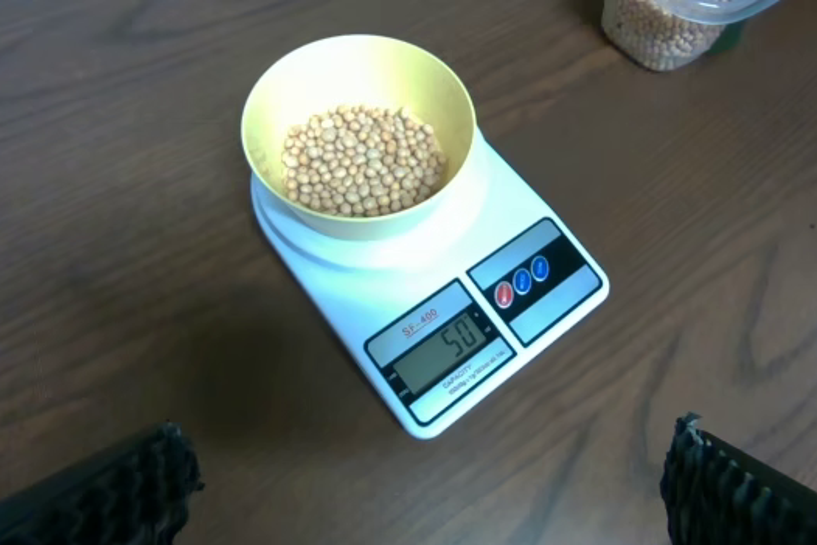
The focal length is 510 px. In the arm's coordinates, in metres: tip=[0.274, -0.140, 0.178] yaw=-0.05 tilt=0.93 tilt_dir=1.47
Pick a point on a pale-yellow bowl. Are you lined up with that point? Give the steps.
Pale-yellow bowl: at (356, 137)
Where the gripper would land if lowered straight down: (405, 506)
Error right in the picture: about -0.038 m
Error up in the picture: about 0.193 m
Picture right, in the arm's axes = (cos(yaw), sin(yaw)) = (cos(-0.05), sin(-0.05)) = (0.999, -0.050)
Picture up, in the arm's axes = (-sin(yaw), cos(yaw)) = (0.050, 0.999)
Move = error right * picture right + error up * picture up = -0.038 * (0.999, -0.050) + 0.193 * (0.050, 0.999) = (-0.028, 0.195) m
Goal = tip + move = (0.274, -0.140) + (-0.028, 0.195) = (0.246, 0.055) m
Distance to move = sqrt((-0.028)^2 + 0.195^2) = 0.197 m
Lined up (within 0.02 m)? 0.197 >= 0.02, so no
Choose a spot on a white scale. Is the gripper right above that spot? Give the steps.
White scale: at (431, 288)
Where the gripper would land if lowered straight down: (405, 506)
Error right in the picture: about 0.009 m
Error up in the picture: about 0.113 m
Picture right, in the arm's axes = (cos(yaw), sin(yaw)) = (cos(-0.05), sin(-0.05)) = (0.999, -0.050)
Picture up, in the arm's axes = (-sin(yaw), cos(yaw)) = (0.050, 0.999)
Move = error right * picture right + error up * picture up = 0.009 * (0.999, -0.050) + 0.113 * (0.050, 0.999) = (0.015, 0.112) m
Goal = tip + move = (0.274, -0.140) + (0.015, 0.112) = (0.289, -0.028) m
Distance to move = sqrt(0.015^2 + 0.112^2) = 0.113 m
Lined up (within 0.02 m)? 0.113 >= 0.02, so no
